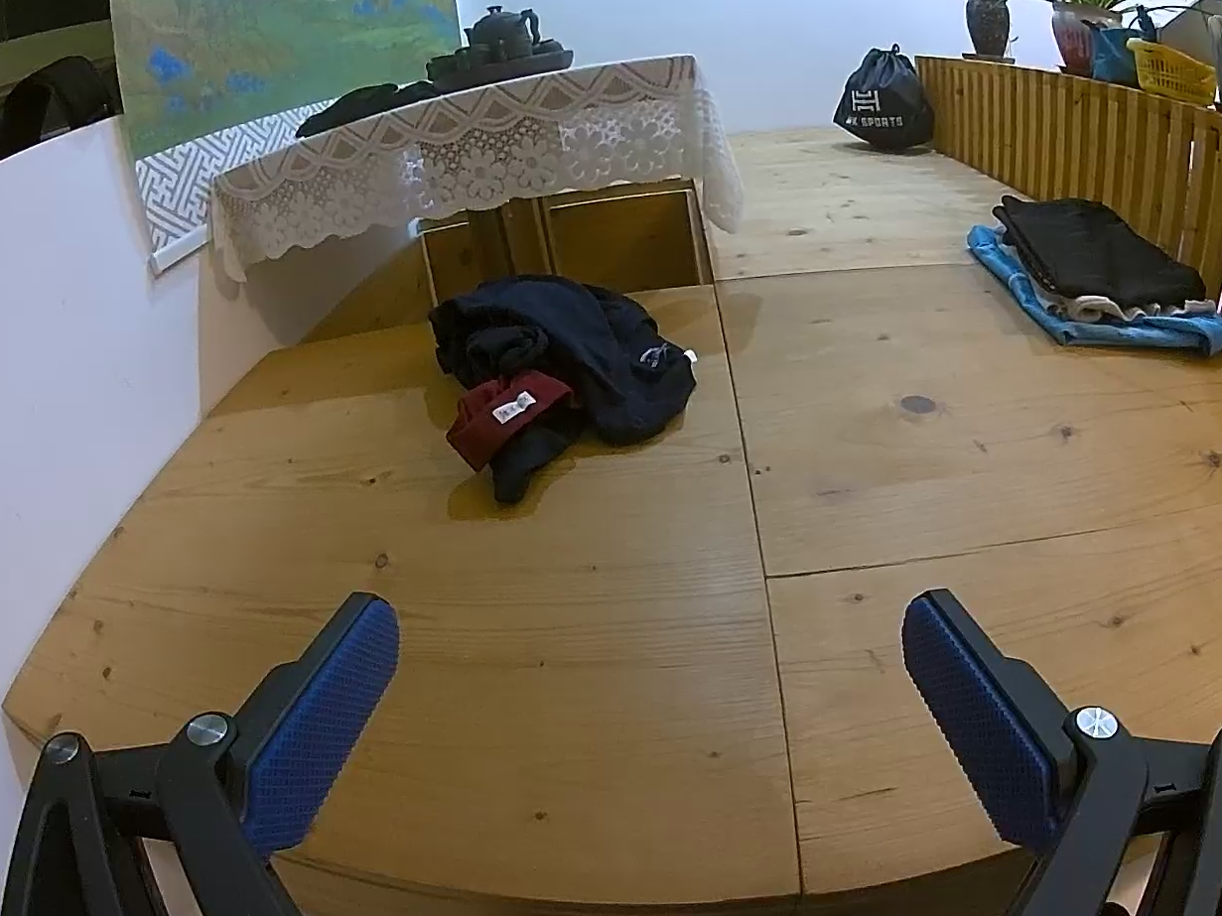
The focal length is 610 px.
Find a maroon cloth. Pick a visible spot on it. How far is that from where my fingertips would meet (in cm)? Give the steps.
Where the fingertips would meet: pixel (645, 571), depth ≈ 13.1 cm
Maroon cloth: pixel (497, 408), depth ≈ 45.8 cm
Ahead = object depth − fingertip depth = 45.8 − 13.1 = 32.7 cm
Right of the fingertips ≈ -11.3 cm
Down from the fingertips ≈ -3.8 cm
Distance = √(ahead² + right² + down²) = √(32.7² + (-11.3)² + (-3.8)²) = 34.8 cm
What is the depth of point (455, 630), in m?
0.355
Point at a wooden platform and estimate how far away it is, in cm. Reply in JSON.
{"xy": [651, 734], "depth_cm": 28.2}
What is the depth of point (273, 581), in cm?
40.5
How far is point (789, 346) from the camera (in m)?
0.597
